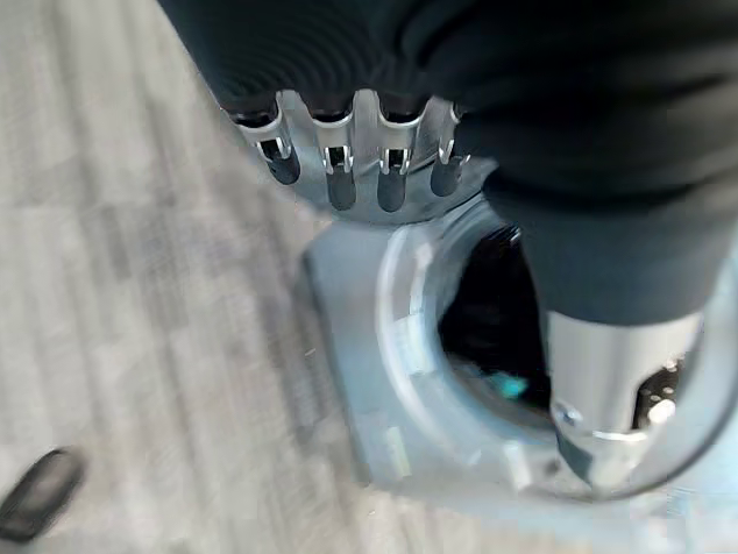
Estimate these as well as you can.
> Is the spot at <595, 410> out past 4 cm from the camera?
Yes.
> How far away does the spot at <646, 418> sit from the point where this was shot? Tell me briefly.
Maybe 7.5 cm.
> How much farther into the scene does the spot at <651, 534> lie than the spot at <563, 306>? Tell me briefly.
I'd say 29.4 cm.
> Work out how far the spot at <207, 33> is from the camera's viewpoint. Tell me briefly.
6.5 cm or so.
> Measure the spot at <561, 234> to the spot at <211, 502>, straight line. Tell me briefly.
roughly 66.1 cm
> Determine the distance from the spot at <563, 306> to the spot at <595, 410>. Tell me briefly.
Estimated: 2.7 cm.
